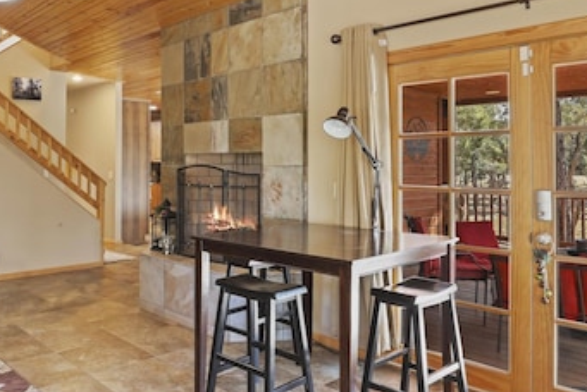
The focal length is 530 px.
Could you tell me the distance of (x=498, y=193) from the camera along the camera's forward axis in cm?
341

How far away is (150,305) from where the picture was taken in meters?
4.82

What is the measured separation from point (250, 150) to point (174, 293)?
1420mm

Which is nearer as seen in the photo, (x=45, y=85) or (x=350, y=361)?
(x=350, y=361)

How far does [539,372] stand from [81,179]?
5.84 meters

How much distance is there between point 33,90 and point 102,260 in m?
2.95

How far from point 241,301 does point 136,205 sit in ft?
17.9

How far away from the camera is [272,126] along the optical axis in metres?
4.42

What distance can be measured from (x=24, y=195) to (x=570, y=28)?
229 inches

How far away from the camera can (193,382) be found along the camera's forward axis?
332 cm

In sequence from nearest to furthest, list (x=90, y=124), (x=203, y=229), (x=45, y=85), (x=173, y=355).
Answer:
1. (x=173, y=355)
2. (x=203, y=229)
3. (x=45, y=85)
4. (x=90, y=124)

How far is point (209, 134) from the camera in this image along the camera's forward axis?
4.92 metres

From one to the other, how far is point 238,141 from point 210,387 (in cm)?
238

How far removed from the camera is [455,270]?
3455 mm

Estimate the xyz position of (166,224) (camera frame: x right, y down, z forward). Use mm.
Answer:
(-1267, 281, 5107)

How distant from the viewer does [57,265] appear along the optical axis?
6520mm

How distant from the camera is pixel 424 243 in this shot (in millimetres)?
3035

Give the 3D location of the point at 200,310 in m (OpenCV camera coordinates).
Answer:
(-0.56, 0.67, 3.12)

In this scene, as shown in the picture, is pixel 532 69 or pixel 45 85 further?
pixel 45 85

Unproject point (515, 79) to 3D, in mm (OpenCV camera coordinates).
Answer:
(1240, -674, 3283)

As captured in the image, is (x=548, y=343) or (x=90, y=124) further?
(x=90, y=124)

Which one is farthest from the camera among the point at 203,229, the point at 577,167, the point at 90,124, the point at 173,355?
the point at 90,124

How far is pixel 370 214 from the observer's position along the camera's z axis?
3706 mm
